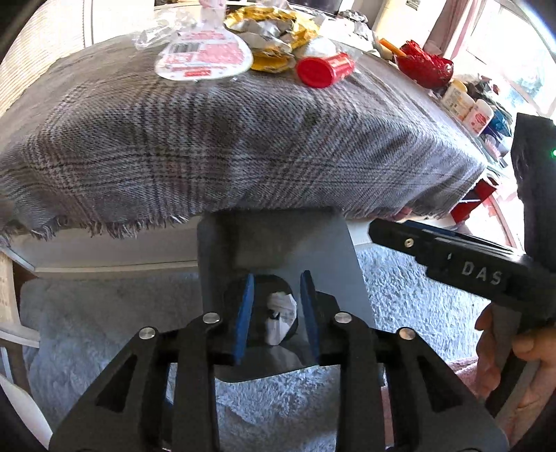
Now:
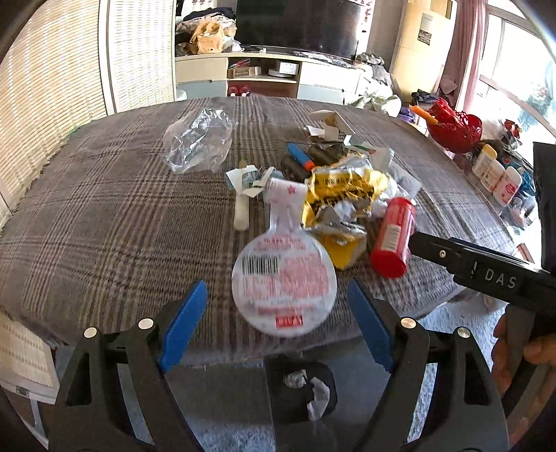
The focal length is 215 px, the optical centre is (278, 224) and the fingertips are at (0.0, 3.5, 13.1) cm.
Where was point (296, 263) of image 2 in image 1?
[216, 46]
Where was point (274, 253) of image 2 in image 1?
[198, 41]
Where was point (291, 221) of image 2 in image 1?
[216, 22]
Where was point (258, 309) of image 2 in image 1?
[172, 68]
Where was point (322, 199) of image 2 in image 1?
[247, 19]
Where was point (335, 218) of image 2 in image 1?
[258, 30]
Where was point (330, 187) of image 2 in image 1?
[256, 15]
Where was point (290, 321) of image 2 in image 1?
[198, 73]
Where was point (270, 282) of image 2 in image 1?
[189, 56]
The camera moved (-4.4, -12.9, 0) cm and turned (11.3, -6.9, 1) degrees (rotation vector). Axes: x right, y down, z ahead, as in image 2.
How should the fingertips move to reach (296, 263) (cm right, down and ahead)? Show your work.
In image 1: (216, 46)
Lens distortion: too large to triangulate
Depth: about 13.8 cm
Right of the camera = (x - centre x) * depth / focal length = (296 - 278) * 13.8 / 215 = 1.2 cm
Down from the camera = (y - centre y) * depth / focal length = (263 - 224) * 13.8 / 215 = 2.5 cm
Offset = (right, down, depth) - fingertips = (1.2, 2.5, 13.8) - (0.0, 3.5, 13.1) = (1.2, -1.0, 0.7) cm
Would the fingertips close on that exact spot? maybe
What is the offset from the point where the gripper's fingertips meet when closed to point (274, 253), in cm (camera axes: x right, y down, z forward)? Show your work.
In image 1: (198, 41)
Lens distortion: too large to triangulate
Depth: about 13.7 cm
Right of the camera = (x - centre x) * depth / focal length = (274 - 278) * 13.7 / 215 = -0.3 cm
Down from the camera = (y - centre y) * depth / focal length = (253 - 224) * 13.7 / 215 = 1.8 cm
Offset = (right, down, depth) - fingertips = (-0.3, 1.8, 13.7) - (0.0, 3.5, 13.1) = (-0.3, -1.7, 0.6) cm
Would the fingertips close on that exact spot? maybe
